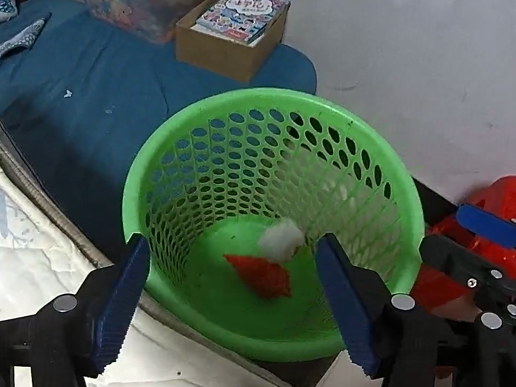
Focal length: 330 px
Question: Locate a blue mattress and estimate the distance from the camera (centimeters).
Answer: x=104, y=82, 74.5 cm

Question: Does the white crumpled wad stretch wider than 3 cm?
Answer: Yep.

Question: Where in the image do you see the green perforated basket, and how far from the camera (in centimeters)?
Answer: x=269, y=99, 35.2 cm

